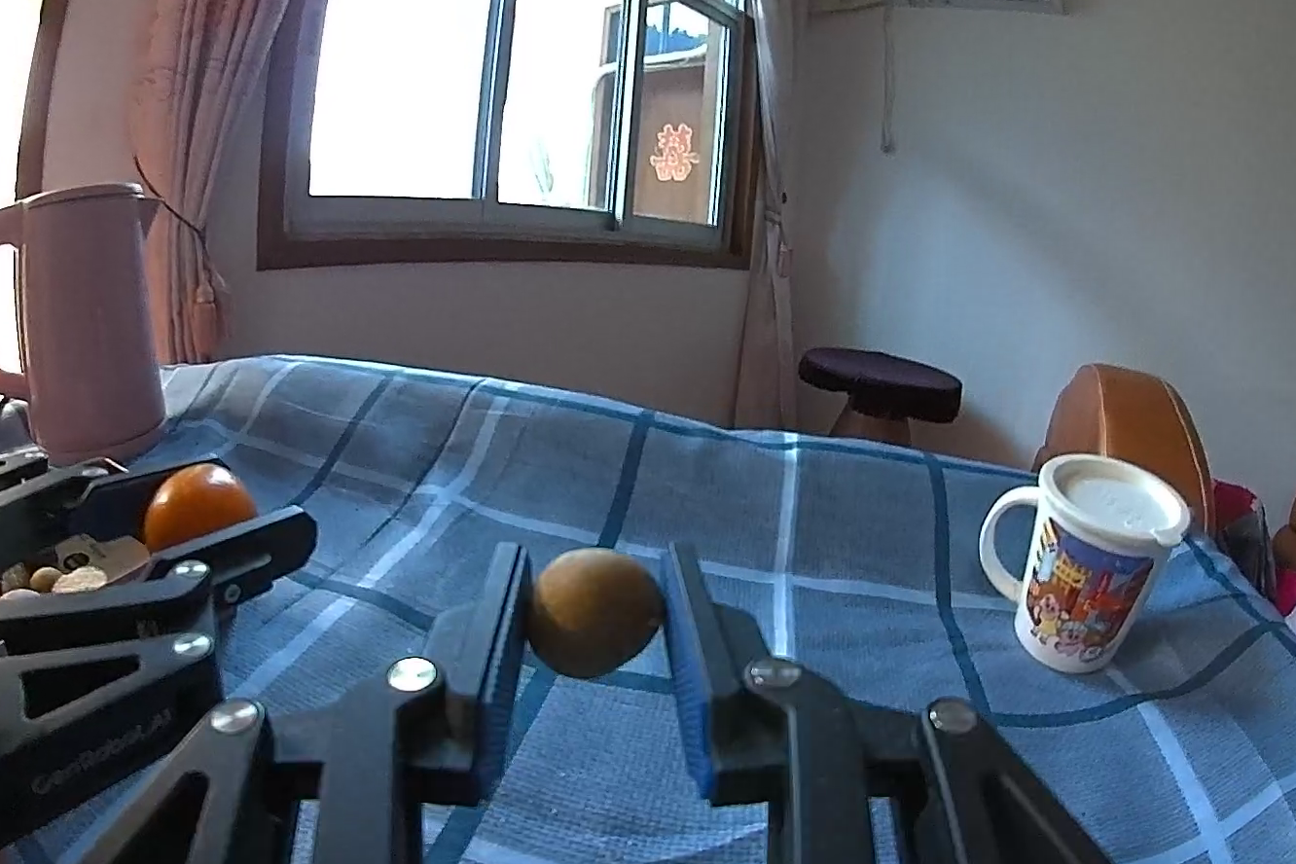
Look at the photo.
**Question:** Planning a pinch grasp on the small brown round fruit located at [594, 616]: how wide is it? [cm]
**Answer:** 2.6

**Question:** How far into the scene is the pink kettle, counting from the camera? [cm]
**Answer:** 35.7

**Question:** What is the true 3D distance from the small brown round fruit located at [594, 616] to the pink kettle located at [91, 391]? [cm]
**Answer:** 48.1

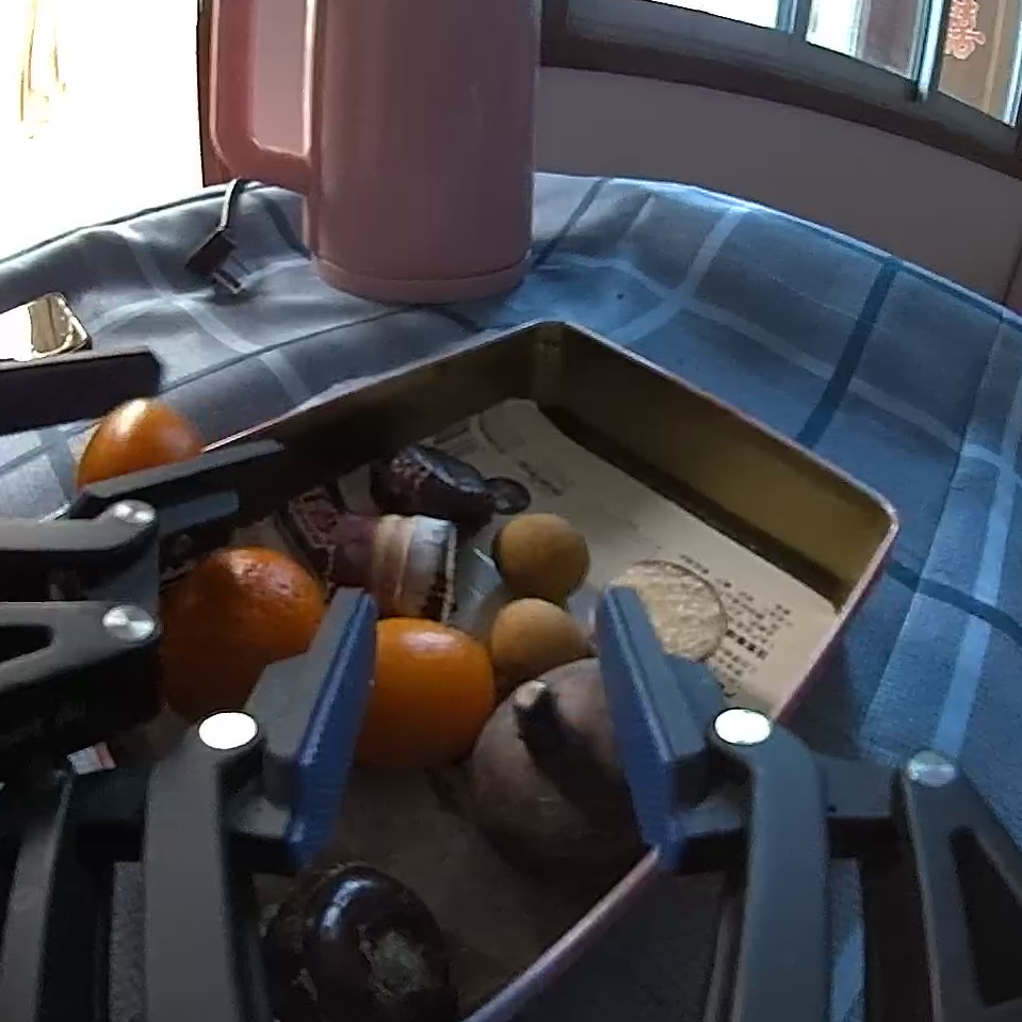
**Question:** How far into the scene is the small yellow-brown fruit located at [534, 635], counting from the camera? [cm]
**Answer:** 15.1

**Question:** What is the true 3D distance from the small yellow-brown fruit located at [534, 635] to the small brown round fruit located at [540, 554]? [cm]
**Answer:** 3.3

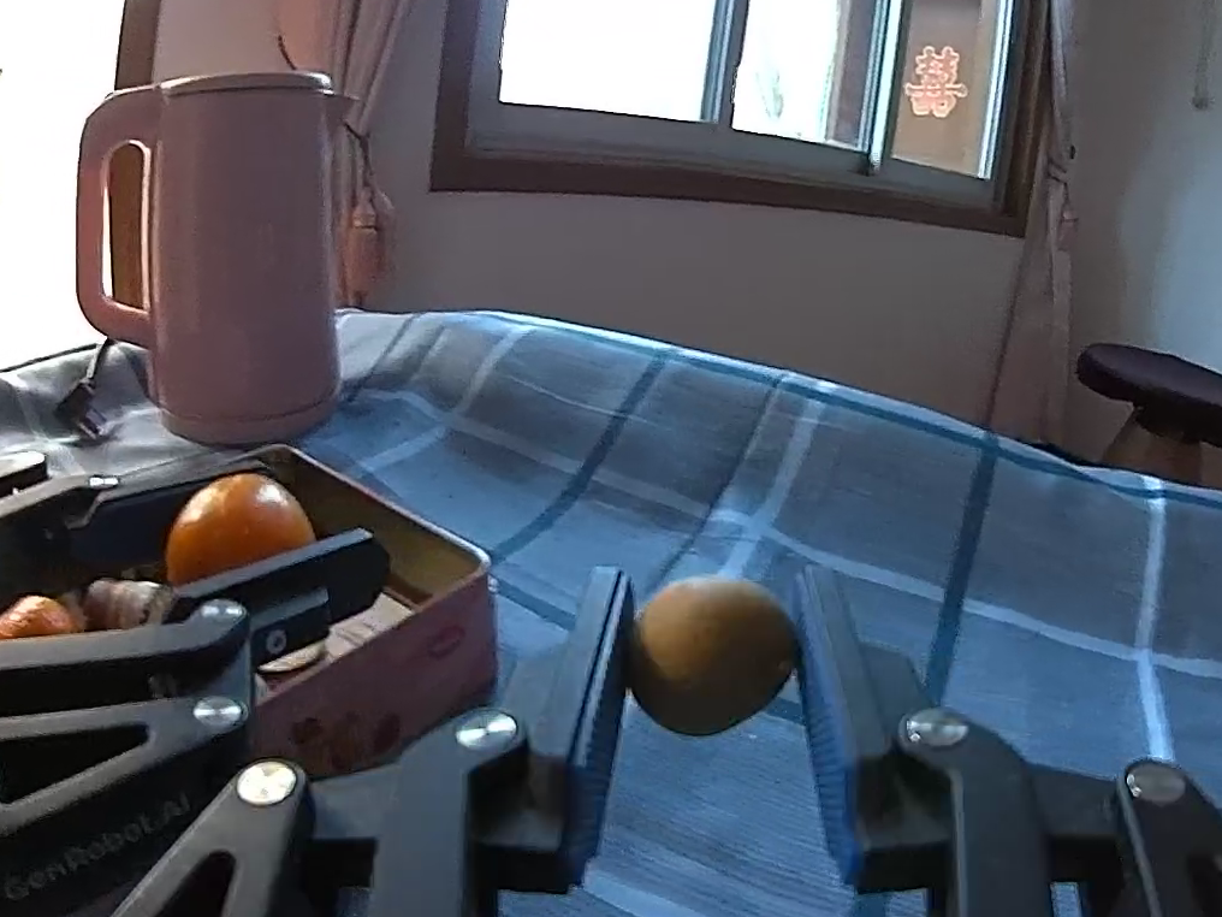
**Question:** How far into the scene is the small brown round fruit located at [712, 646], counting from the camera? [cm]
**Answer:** 10.2

